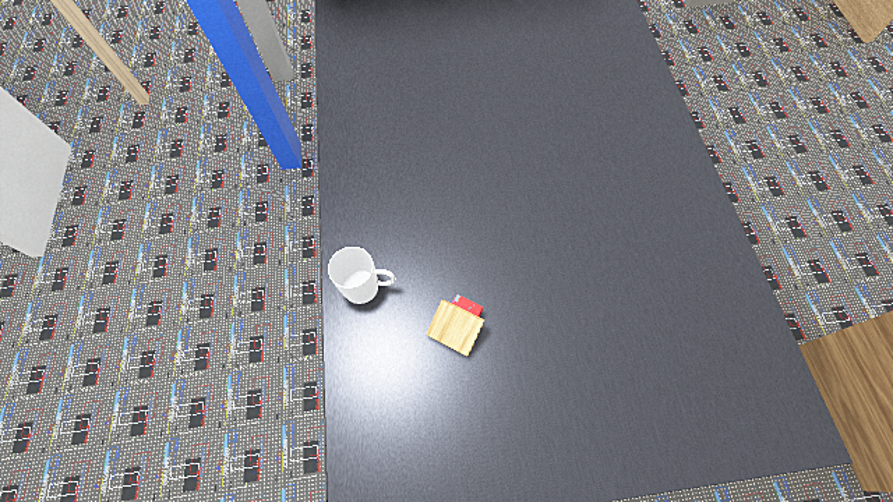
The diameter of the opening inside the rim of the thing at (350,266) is 9.2cm.
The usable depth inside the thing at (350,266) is 11.6cm.
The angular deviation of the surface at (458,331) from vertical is 61 degrees.
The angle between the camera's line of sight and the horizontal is 65 degrees.
